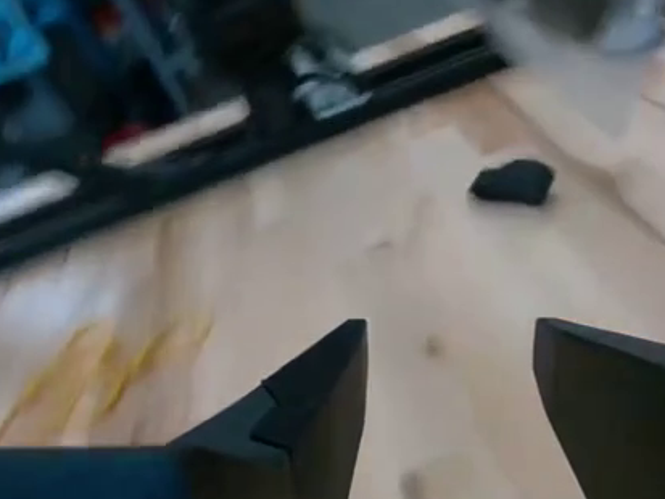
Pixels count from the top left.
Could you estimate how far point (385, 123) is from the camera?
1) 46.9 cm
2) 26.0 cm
1
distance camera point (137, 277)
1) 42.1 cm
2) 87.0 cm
1
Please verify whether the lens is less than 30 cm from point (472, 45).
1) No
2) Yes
1
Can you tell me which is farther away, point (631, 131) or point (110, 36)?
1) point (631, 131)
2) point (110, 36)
2
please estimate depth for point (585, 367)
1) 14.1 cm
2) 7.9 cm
2
